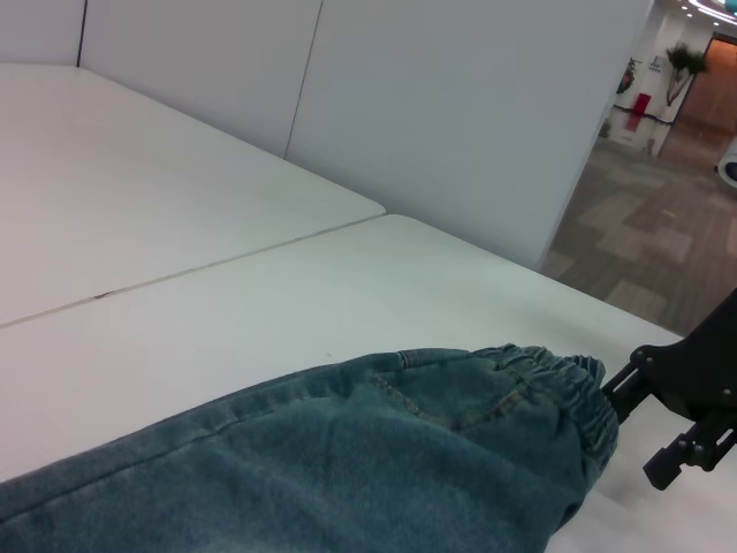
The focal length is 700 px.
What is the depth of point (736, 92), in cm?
482.5
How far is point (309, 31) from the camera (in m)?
0.926
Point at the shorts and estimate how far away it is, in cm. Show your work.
Location: (344, 460)
Edges: (95, 448), (614, 448)
Span in the image = 614 - 95 = 519 px
True span ≈ 30.1 cm
Distance from the camera = focal length * true span / span in the image = 700 * 30.1 / 519 = 40.6 cm
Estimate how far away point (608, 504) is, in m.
0.446
